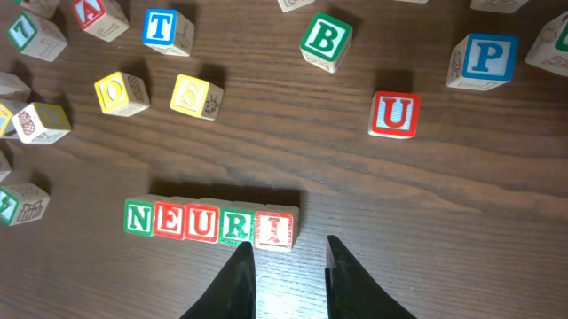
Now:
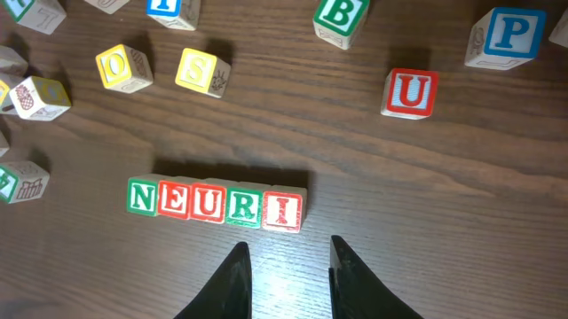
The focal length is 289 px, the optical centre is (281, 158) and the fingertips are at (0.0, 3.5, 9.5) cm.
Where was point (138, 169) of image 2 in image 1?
[135, 190]
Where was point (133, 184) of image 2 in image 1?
[130, 206]
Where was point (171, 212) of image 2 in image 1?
[167, 232]
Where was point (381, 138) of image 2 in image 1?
[369, 157]
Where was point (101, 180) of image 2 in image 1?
[100, 201]
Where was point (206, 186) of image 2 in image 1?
[200, 207]
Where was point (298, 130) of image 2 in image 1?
[289, 151]
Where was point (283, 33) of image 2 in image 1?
[273, 57]
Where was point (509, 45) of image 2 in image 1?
[485, 69]
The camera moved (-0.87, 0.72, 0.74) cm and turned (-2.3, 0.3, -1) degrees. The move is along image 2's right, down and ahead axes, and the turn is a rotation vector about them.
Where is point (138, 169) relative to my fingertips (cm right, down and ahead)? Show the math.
In image 1: (135, 190)
Lens distortion: small
Corrected for the turn = (135, 190) rotated by (2.3, -0.3, 1) degrees = (133, 176)
Disparity in y = 176 − 169 = 7 px, too small to triangulate
Estimated depth ≈ 27.8 cm
Right of the camera ≈ -13.9 cm
Down from the camera ≈ 1.1 cm
From the fingertips = (right, down, depth) − fingertips = (-13.9, 1.1, 27.8) − (0.0, 3.5, 9.5) = (-13.9, -2.4, 18.3) cm
If I closed now, would that point be between the fingertips? no
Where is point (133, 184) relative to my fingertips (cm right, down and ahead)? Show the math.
In image 1: (130, 206)
Lens distortion: small
Corrected for the turn = (130, 206) rotated by (2.3, -0.3, 1) degrees = (128, 192)
Disparity in y = 192 − 184 = 8 px, too small to triangulate
Estimated depth ≈ 24.6 cm
Right of the camera = (x − centre x) × depth ÷ focal length = (133 − 281) × 24.6 ÷ 289 = -12.6 cm
Down from the camera = (y − centre y) × depth ÷ focal length = (184 − 158) × 24.6 ÷ 289 = 2.2 cm
From the fingertips = (right, down, depth) − fingertips = (-12.6, 2.2, 24.6) − (0.0, 3.5, 9.5) = (-12.6, -1.3, 15.1) cm
If I closed now, would that point be between the fingertips? no
